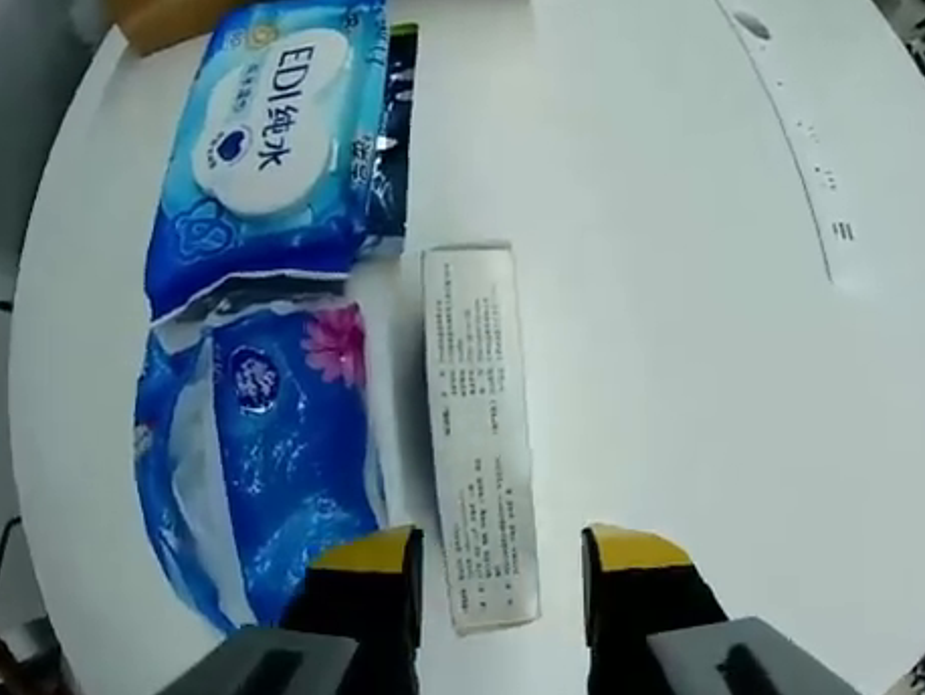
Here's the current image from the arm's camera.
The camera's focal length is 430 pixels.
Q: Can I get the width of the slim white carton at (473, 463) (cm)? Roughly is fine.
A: I'd put it at 3cm.
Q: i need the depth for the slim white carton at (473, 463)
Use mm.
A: 115mm, roughly.
